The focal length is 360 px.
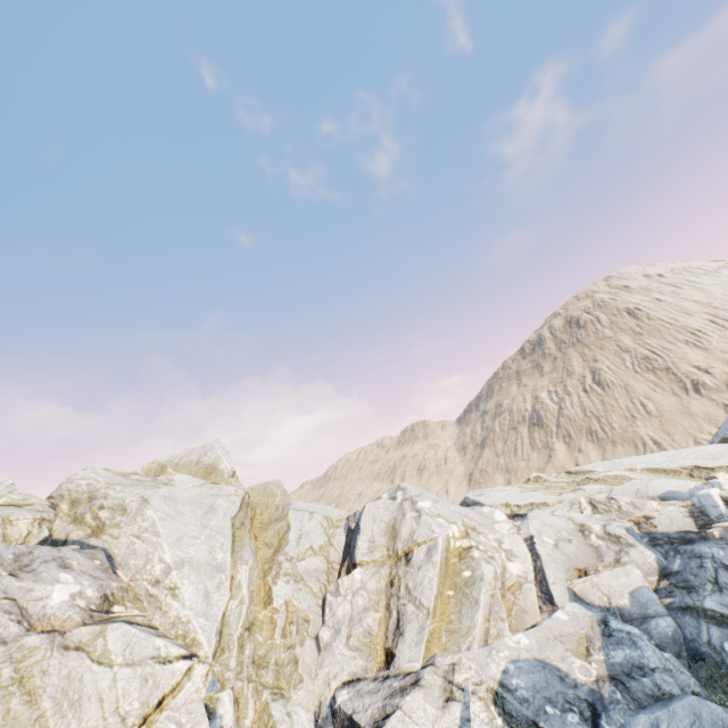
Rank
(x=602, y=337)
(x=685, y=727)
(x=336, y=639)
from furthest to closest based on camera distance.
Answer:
(x=602, y=337) > (x=336, y=639) > (x=685, y=727)

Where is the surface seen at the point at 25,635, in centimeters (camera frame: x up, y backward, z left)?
(-666, -893, 830)

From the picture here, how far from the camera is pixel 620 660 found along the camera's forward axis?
9242 millimetres

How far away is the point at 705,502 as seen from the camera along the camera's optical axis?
15.7 m

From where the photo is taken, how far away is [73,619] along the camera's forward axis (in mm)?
9680

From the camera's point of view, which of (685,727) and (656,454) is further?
(656,454)

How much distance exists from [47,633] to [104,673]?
5.87ft

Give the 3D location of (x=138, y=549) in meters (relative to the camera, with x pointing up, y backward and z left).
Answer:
(-6.25, -12.23, 7.58)

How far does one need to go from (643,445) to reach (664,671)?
180 ft

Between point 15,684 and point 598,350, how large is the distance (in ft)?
294

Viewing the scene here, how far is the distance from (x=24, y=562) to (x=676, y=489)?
28.2 metres

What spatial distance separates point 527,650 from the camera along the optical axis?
988 centimetres

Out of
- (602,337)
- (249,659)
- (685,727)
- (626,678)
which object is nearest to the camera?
(685,727)

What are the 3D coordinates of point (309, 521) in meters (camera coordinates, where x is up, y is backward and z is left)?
(-7.43, -17.17, 2.55)

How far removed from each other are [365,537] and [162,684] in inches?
313

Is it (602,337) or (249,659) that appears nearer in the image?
(249,659)

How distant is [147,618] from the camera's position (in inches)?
418

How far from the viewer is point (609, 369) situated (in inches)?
2746

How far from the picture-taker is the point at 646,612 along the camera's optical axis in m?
11.8

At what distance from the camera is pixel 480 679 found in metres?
9.41

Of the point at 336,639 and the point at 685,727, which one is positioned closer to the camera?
the point at 685,727

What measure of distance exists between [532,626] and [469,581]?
2.10m

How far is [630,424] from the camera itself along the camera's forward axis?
57000 millimetres
